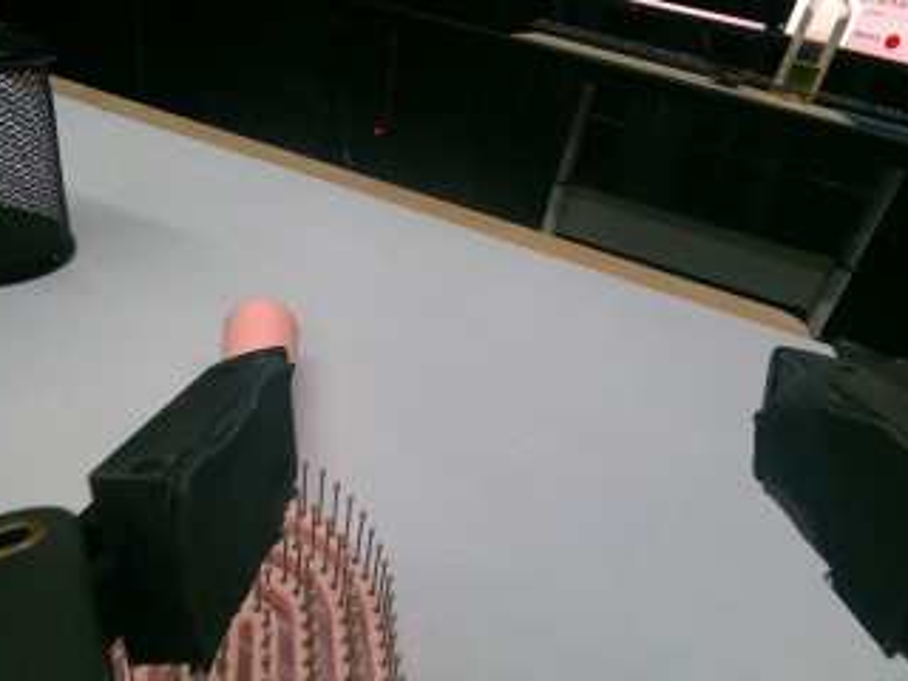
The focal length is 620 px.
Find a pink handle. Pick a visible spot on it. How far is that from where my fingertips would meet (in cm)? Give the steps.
Where the fingertips would meet: at (524, 376), depth ~ 11.2 cm
Pink handle: at (262, 322), depth ~ 24.1 cm
Ahead = object depth - fingertip depth = 24.1 - 11.2 = 12.9 cm
Right of the fingertips ~ -9.2 cm
Down from the fingertips ~ -1.4 cm
Total distance = sqrt(ahead**2 + right**2 + down**2) = sqrt(12.9**2 + (-9.2)**2 + (-1.4)**2) = 15.9 cm
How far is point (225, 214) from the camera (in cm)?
39.1
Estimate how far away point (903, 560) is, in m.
0.067
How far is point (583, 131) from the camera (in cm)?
161.6
